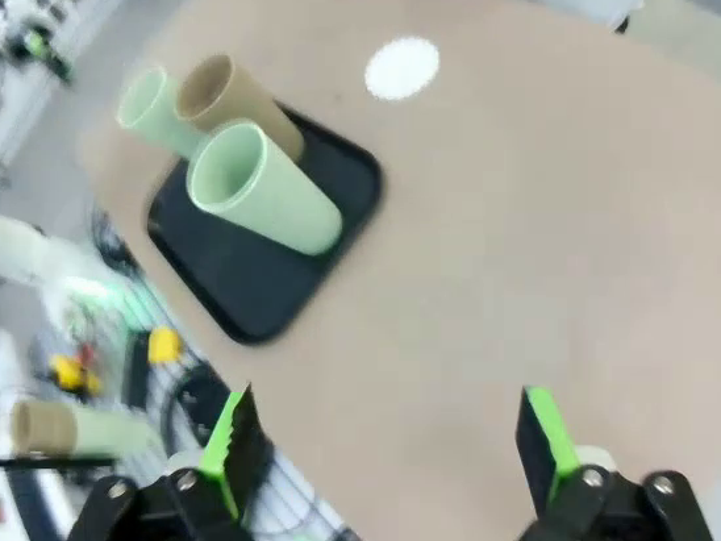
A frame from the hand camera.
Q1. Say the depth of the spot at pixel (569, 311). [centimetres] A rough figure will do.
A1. 40 cm

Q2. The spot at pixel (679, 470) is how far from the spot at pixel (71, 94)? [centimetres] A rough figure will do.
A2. 402 cm

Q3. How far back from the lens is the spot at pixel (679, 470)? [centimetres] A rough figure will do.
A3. 32 cm

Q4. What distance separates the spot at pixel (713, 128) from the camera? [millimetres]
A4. 368 mm

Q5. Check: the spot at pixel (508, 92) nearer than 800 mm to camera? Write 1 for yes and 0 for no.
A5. 1

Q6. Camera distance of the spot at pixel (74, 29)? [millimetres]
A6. 3094 mm

